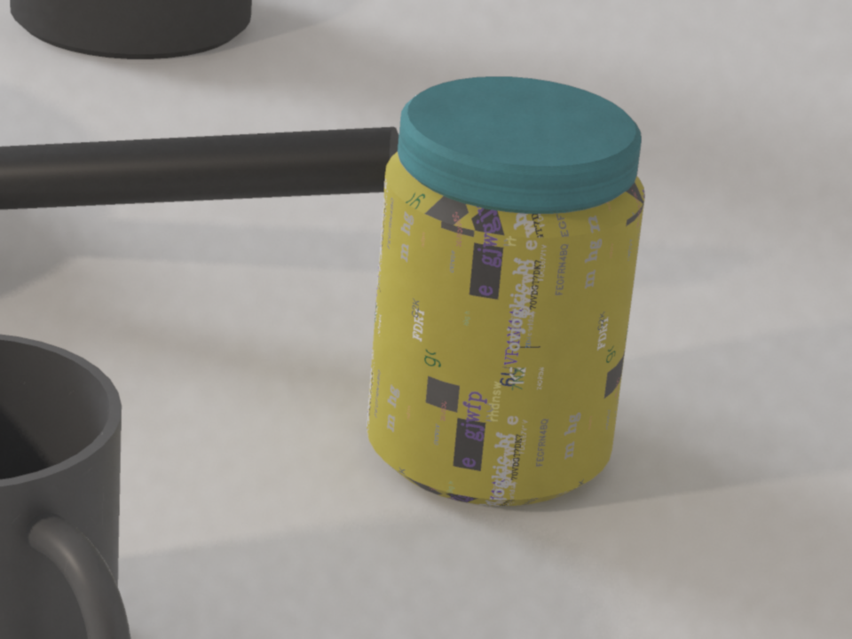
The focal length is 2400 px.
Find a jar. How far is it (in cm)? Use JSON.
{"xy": [504, 288], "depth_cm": 69.3}
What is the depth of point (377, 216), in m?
0.91
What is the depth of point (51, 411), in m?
0.64
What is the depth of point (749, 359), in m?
0.83
